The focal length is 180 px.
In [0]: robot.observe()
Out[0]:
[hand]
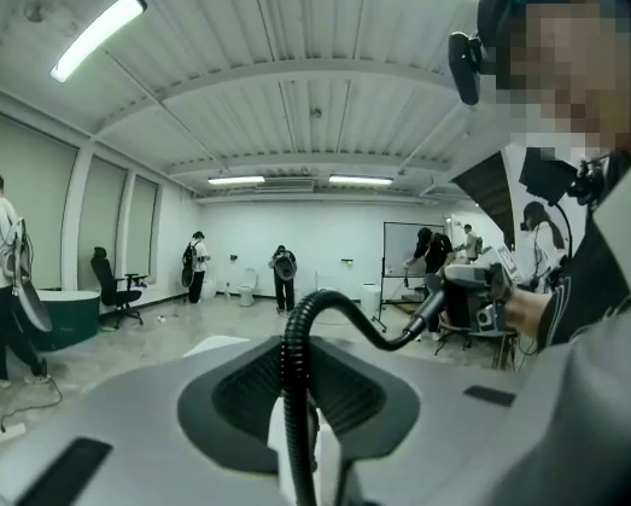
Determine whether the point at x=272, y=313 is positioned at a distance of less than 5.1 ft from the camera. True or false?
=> False.
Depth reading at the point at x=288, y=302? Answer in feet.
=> 10.4 ft.
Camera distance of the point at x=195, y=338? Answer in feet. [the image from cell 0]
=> 6.1 ft.
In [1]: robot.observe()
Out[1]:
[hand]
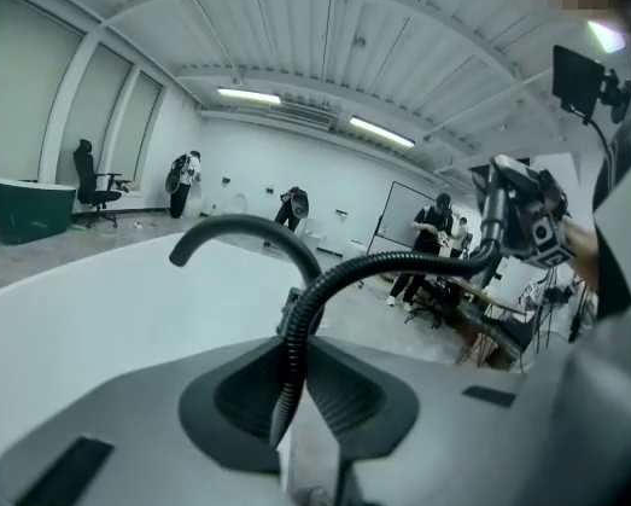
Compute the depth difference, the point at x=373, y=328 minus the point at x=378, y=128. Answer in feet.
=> -2.5 ft.
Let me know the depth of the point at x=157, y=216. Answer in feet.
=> 8.4 ft.
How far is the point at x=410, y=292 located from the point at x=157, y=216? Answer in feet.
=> 14.3 ft.
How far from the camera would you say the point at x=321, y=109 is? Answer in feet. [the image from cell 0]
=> 5.8 ft.
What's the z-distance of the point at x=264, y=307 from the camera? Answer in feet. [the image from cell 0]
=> 11.4 ft.
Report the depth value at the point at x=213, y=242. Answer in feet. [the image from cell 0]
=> 13.4 ft.
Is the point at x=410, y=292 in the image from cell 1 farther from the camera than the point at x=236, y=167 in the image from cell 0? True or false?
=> False.
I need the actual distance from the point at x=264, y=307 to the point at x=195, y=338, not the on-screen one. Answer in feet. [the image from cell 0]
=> 5.5 ft.
